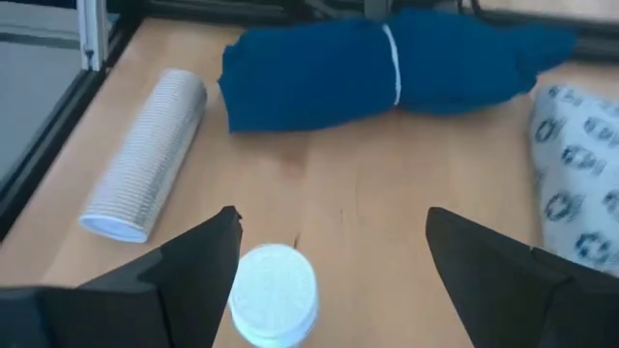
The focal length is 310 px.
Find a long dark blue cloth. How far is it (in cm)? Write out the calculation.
Position in the image: (388, 63)
Opposite edges: (220, 85), (573, 45)
Size in the image = sqrt((573 - 220)^2 + (85 - 45)^2) = 355 px
Physical size ≈ 35.3 cm
Distance from the camera = focal length * physical size / size in the image = 310 * 35.3 / 355 = 30.8 cm
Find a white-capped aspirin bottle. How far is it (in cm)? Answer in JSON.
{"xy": [274, 292], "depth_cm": 15.1}
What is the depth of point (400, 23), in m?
0.303
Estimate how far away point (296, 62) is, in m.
0.289
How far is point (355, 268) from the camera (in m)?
0.252
